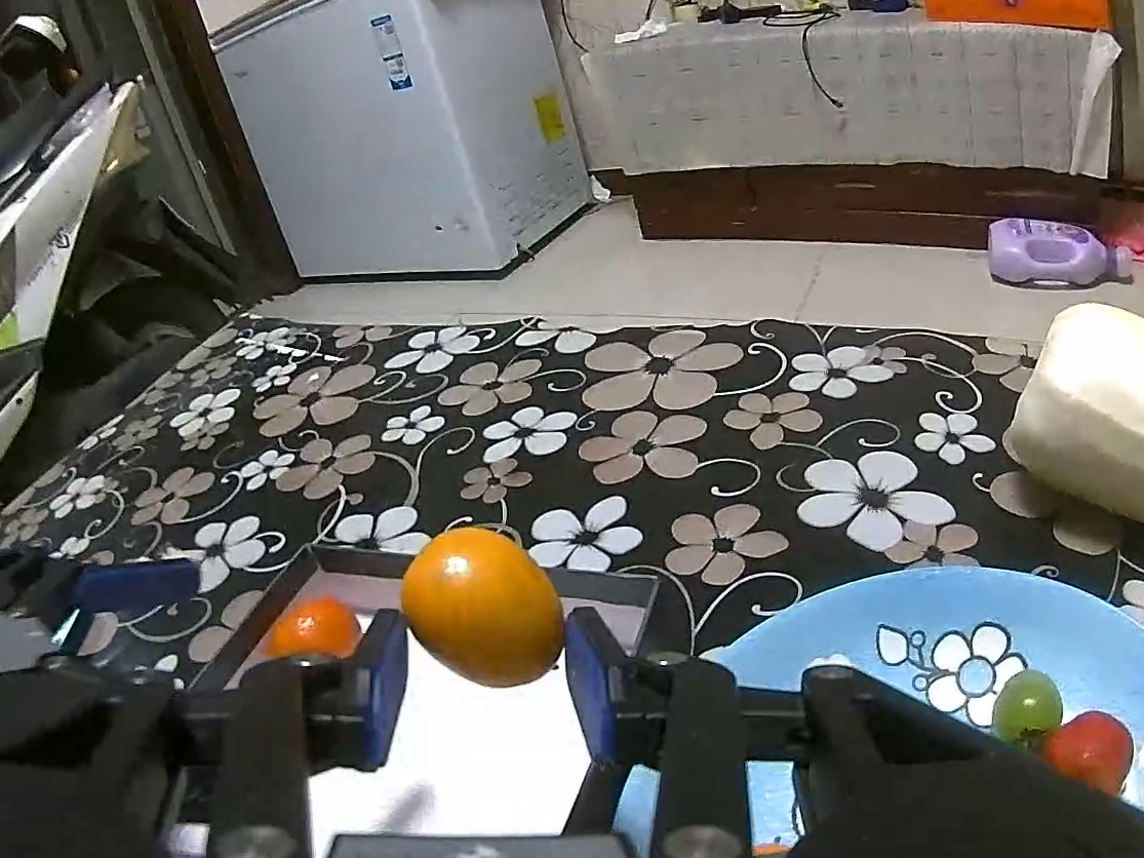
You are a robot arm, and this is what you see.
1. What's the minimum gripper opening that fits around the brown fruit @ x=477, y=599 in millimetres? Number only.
33
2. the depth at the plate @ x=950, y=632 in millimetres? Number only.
232
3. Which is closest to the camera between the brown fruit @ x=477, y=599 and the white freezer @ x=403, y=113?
brown fruit
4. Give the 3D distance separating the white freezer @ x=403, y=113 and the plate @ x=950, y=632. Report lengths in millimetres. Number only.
1799
